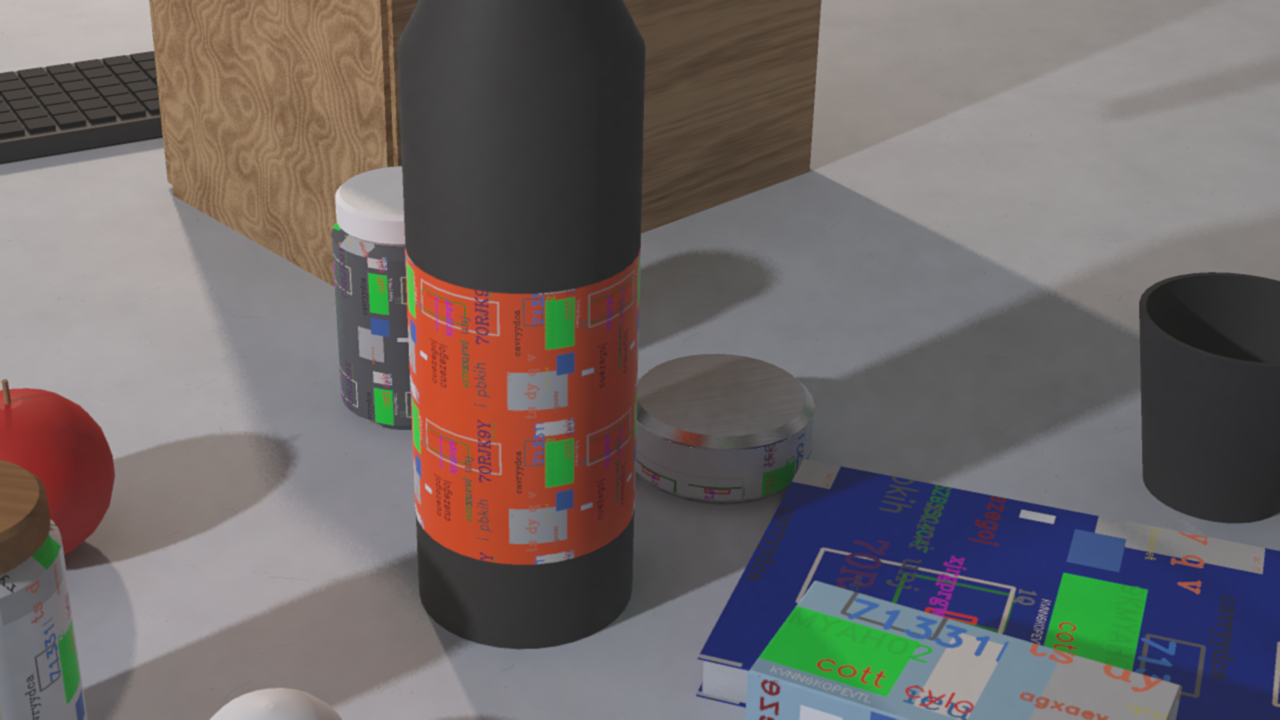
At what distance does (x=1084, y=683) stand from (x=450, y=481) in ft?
0.809

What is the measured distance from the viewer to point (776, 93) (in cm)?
114.1

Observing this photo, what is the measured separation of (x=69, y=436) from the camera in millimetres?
767

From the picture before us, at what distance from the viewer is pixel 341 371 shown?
899 mm

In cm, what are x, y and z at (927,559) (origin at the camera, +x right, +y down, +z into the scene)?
(11.7, 8.1, 77.7)

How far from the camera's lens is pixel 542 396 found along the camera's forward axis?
69.6 centimetres

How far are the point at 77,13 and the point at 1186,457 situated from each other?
0.948 meters

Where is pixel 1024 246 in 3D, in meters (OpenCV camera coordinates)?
(0.221, -0.065, 1.098)

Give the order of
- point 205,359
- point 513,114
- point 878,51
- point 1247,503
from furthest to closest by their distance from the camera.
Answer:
point 878,51 > point 205,359 > point 1247,503 > point 513,114

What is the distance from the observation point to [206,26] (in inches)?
41.15

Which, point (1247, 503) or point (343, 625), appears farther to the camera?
point (1247, 503)

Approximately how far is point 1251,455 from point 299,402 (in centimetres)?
43.8

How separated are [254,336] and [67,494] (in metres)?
0.228

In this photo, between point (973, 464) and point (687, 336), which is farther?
point (687, 336)

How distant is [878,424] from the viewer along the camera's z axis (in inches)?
35.88

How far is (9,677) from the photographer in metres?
0.616

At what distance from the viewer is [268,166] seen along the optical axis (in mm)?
1043
